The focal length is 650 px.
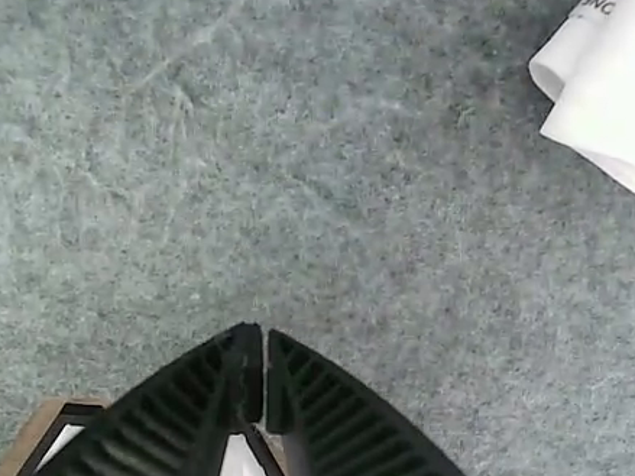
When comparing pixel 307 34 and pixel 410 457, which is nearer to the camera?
pixel 410 457

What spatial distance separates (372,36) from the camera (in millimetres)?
197

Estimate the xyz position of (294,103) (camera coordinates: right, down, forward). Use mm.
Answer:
(-7, -42, 202)

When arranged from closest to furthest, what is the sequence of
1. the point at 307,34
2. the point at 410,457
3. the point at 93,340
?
the point at 410,457 → the point at 307,34 → the point at 93,340

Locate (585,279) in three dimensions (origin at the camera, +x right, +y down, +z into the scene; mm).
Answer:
(91, 14, 225)

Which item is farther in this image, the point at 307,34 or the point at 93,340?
the point at 93,340

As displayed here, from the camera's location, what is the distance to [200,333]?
22.5 centimetres

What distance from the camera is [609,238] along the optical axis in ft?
0.723

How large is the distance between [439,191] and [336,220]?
35 mm

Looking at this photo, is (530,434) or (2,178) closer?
(2,178)

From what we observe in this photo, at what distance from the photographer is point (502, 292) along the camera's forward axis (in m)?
0.225

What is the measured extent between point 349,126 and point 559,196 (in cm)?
7.3

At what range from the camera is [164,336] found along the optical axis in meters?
0.224

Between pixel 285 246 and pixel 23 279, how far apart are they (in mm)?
88

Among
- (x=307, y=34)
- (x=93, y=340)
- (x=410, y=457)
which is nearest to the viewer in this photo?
(x=410, y=457)

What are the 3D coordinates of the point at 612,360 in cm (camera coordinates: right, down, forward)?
(10.5, 4.4, 23.5)

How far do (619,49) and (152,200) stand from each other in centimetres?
14.2

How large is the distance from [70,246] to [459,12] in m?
0.143

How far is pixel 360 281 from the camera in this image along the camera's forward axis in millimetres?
221

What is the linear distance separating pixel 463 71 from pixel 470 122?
16mm

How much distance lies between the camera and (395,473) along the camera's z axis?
0.306 feet

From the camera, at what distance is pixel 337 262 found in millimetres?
219

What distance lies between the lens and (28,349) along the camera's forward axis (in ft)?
0.735
